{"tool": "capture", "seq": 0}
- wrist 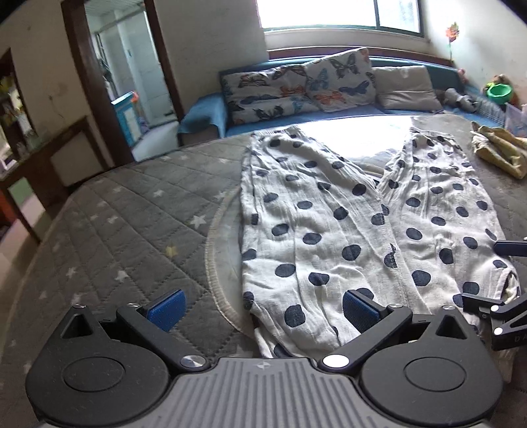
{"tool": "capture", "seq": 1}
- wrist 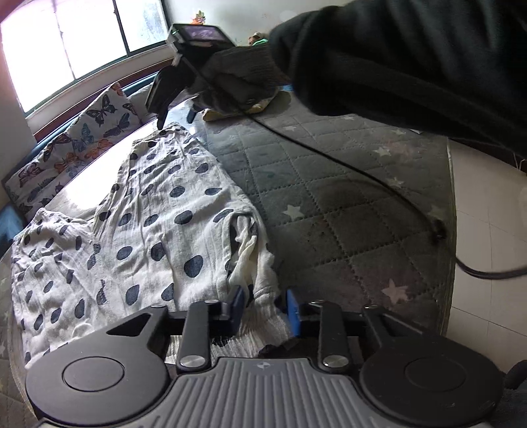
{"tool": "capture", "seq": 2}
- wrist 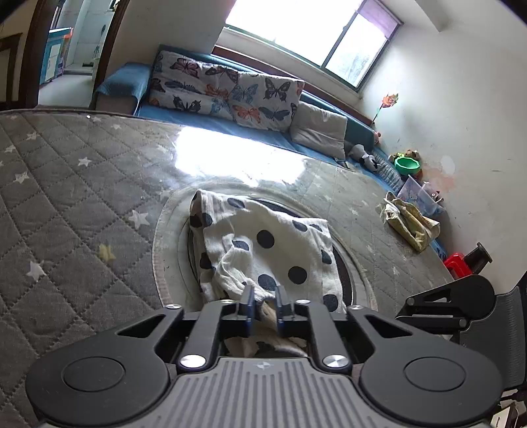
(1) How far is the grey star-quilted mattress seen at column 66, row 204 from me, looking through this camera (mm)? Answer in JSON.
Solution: {"result_mm": 201}
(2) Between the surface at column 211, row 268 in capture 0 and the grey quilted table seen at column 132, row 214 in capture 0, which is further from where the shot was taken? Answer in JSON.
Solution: {"result": "grey quilted table seen at column 132, row 214 in capture 0"}
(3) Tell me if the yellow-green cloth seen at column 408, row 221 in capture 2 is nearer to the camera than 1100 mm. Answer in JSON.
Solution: {"result": true}
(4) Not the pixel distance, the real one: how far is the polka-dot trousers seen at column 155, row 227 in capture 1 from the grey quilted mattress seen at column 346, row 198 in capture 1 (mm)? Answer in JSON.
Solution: {"result_mm": 202}
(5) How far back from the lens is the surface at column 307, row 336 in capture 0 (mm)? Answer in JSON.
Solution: {"result_mm": 182}
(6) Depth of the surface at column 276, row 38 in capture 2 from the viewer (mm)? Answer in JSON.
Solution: {"result_mm": 1996}
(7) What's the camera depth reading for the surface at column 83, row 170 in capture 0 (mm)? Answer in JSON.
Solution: {"result_mm": 1951}
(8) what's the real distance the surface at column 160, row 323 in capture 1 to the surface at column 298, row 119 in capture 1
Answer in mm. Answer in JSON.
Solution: {"result_mm": 389}
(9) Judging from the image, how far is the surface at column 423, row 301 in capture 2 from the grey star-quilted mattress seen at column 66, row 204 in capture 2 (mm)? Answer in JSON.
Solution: {"result_mm": 364}
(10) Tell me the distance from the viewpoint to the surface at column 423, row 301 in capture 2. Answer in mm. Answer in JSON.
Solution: {"result_mm": 169}
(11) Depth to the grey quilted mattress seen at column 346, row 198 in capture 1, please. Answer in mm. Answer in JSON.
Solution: {"result_mm": 230}
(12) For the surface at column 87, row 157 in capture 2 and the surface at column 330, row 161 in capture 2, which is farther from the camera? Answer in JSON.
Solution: {"result": "surface at column 330, row 161 in capture 2"}
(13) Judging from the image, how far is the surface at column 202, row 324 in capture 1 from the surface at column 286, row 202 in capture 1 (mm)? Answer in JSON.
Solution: {"result_mm": 175}
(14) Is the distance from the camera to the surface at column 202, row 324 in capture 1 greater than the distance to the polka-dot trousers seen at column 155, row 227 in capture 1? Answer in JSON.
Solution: {"result": false}
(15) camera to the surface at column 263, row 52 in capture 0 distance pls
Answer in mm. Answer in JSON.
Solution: {"result_mm": 1534}
